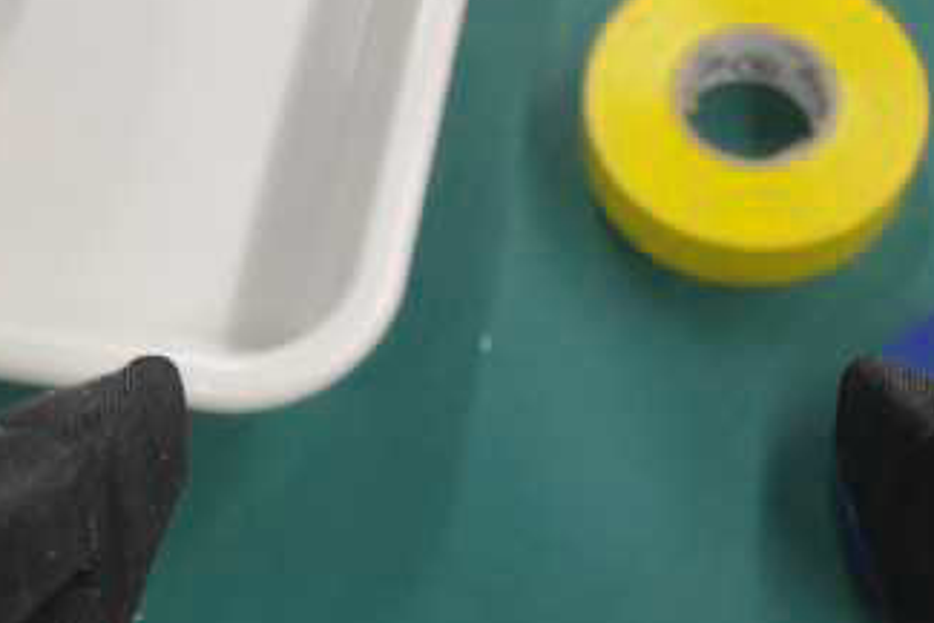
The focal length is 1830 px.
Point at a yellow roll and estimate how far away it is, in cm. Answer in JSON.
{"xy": [774, 21], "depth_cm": 40.2}
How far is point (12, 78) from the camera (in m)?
0.415
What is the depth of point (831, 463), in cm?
37.8
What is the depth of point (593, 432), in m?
0.381
